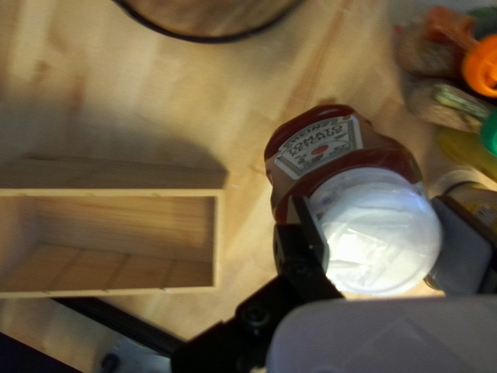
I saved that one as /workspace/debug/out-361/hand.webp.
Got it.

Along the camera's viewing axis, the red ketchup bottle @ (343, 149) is 185 millimetres out.
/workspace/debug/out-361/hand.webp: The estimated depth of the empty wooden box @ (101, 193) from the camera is 343 millimetres.
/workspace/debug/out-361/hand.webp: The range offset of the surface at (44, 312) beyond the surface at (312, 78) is 146 millimetres.
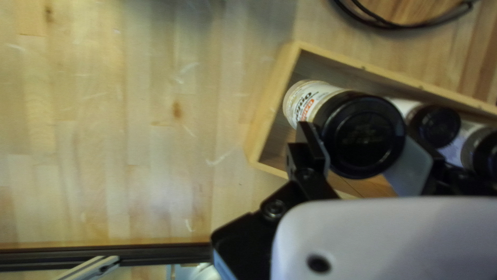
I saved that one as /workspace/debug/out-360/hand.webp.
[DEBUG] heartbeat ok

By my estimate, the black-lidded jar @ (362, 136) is 138 millimetres from the camera.
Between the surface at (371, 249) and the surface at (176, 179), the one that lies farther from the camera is the surface at (176, 179).
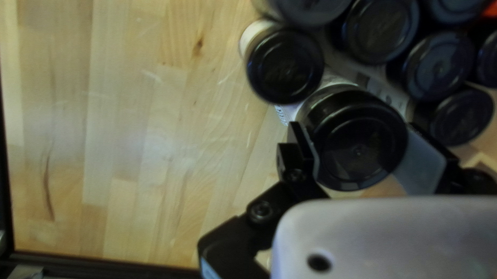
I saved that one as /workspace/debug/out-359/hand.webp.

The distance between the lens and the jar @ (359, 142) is 137 millimetres.
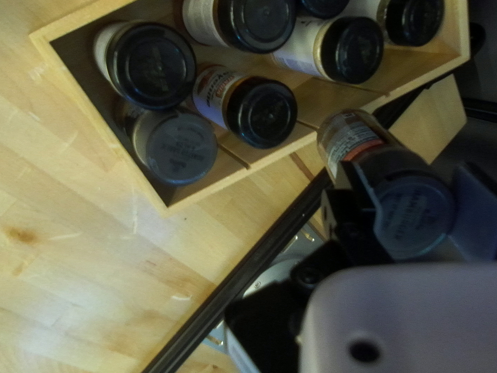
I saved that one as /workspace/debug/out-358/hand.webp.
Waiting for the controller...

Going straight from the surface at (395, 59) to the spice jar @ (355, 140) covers 176 millimetres.
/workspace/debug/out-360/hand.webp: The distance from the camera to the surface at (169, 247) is 389 millimetres.
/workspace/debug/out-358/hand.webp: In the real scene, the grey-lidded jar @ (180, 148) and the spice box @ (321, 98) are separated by 163 millimetres, point to point.
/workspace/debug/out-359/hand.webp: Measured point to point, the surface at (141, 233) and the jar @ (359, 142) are 302 millimetres apart.
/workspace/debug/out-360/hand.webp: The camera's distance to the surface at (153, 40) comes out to 320 millimetres.
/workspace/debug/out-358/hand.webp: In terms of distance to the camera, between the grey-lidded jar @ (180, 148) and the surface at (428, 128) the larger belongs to the surface at (428, 128).
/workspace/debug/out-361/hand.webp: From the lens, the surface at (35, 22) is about 366 millimetres away.
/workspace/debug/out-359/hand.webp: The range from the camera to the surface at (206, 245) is 98 millimetres.
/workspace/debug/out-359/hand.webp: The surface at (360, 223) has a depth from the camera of 82 millimetres.
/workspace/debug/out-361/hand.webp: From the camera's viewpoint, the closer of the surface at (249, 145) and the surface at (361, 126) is the surface at (361, 126).
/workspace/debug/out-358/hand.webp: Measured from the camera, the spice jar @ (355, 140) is 188 millimetres away.
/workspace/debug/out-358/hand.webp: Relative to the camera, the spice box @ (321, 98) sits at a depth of 317 millimetres.
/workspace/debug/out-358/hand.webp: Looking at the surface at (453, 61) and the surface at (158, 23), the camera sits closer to the surface at (158, 23).
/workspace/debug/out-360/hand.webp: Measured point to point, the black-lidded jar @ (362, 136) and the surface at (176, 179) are 283 millimetres apart.
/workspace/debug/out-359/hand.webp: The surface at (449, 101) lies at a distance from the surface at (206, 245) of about 174 millimetres.
